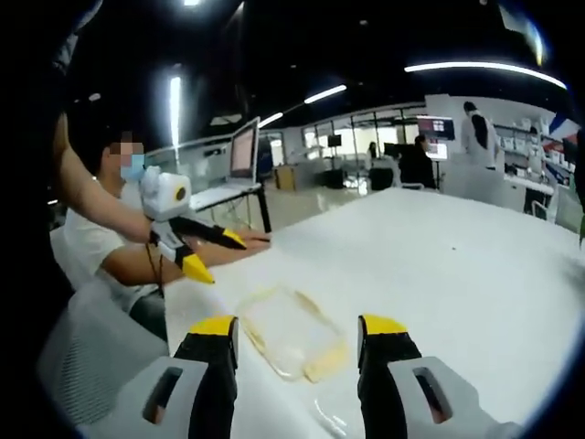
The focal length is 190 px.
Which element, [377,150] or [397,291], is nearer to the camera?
[397,291]

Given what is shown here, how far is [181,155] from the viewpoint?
449.8 cm

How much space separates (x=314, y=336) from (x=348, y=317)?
0.198 feet

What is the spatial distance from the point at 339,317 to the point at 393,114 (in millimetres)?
5865

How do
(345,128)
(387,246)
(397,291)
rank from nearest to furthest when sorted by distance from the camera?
(397,291) < (387,246) < (345,128)

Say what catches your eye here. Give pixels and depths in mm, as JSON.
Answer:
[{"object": "container", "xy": [288, 331], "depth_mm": 260}]

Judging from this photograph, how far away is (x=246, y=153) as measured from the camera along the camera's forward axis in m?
0.681

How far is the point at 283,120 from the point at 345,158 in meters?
2.221

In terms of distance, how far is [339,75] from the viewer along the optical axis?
3266 mm

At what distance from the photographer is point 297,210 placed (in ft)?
11.624

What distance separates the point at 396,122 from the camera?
4342 mm

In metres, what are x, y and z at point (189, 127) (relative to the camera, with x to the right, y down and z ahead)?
(-2.784, -2.589, 4.075)

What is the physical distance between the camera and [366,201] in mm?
861

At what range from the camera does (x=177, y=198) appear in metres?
0.261

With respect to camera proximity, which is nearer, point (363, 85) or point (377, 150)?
point (363, 85)

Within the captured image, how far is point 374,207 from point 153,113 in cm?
428.6

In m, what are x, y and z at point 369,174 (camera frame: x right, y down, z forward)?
(1.744, -1.219, 4.227)

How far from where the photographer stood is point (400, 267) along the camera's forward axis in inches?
14.05
